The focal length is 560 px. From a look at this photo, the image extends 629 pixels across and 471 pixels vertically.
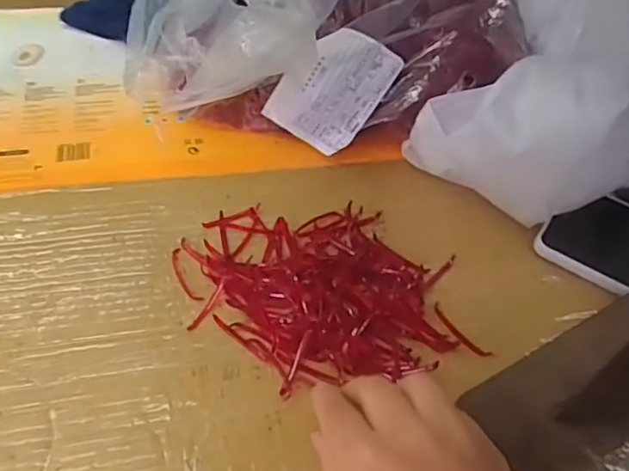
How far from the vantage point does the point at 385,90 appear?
431mm

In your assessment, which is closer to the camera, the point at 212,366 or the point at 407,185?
the point at 212,366

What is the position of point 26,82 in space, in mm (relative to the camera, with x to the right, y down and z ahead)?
(-252, -134, 470)

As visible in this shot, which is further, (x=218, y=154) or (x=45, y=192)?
(x=218, y=154)

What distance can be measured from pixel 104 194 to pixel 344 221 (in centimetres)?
17.7

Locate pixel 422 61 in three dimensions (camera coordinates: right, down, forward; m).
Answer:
(0.082, -0.132, 0.429)

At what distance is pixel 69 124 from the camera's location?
44.0cm

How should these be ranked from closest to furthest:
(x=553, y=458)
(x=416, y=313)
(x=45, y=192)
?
1. (x=553, y=458)
2. (x=416, y=313)
3. (x=45, y=192)

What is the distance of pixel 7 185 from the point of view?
393mm

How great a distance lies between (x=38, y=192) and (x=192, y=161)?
0.116 metres

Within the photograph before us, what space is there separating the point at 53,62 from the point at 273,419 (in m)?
0.388

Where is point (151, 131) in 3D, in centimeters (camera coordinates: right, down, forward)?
(-13.4, -8.6, 44.7)

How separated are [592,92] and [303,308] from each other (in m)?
0.214

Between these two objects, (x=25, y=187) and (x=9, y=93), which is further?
(x=9, y=93)

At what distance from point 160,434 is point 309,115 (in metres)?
0.261

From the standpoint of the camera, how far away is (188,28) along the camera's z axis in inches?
16.58

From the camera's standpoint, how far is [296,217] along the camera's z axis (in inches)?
15.77

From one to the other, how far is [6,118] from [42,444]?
28.0 centimetres

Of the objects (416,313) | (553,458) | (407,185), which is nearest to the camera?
(553,458)

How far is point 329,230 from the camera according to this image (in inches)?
15.51

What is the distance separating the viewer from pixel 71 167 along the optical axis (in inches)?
16.21

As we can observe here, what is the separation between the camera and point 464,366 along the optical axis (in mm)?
337

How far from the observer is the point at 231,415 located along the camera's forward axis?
30.4 centimetres
